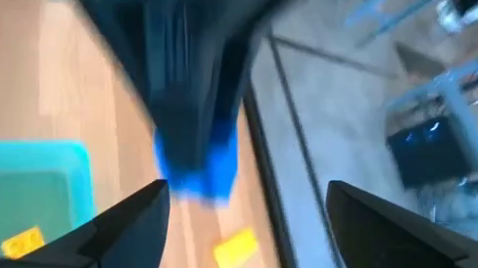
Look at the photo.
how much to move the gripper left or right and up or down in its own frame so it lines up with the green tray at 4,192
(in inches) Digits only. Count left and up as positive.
9.1, -4.1
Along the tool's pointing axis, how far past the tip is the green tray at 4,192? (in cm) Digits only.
19.8
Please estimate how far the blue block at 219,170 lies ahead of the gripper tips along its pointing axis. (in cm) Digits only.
2.9
